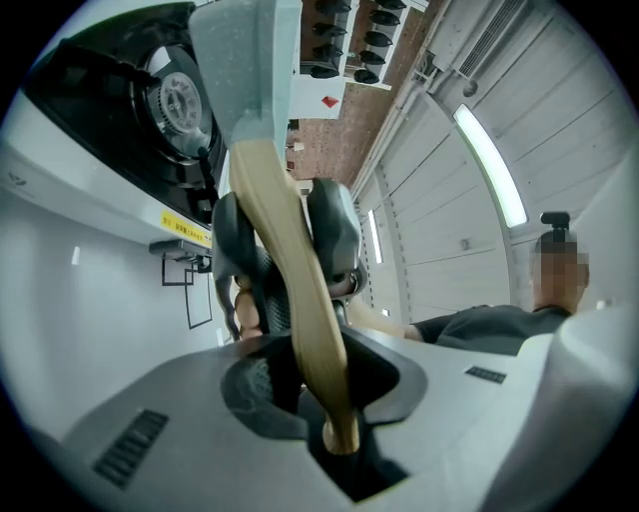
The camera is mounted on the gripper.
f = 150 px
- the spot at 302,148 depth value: 2.46 metres
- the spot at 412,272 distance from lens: 2.36 metres
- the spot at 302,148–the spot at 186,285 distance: 3.07 metres
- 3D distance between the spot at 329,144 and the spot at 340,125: 0.46 metres
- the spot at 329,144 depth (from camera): 2.48 metres
